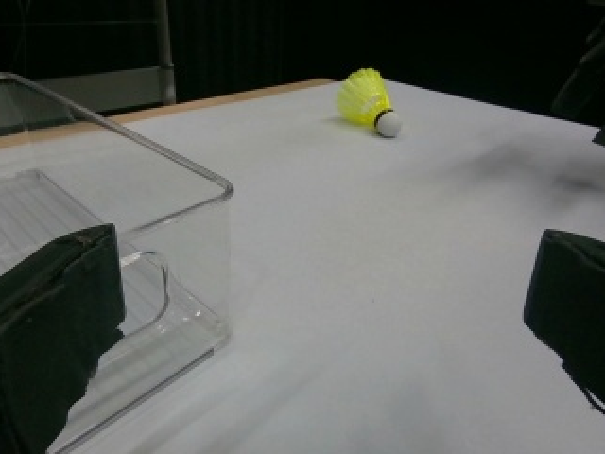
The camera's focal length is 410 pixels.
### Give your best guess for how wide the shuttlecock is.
5.2 cm

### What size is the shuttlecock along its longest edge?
7.5 cm

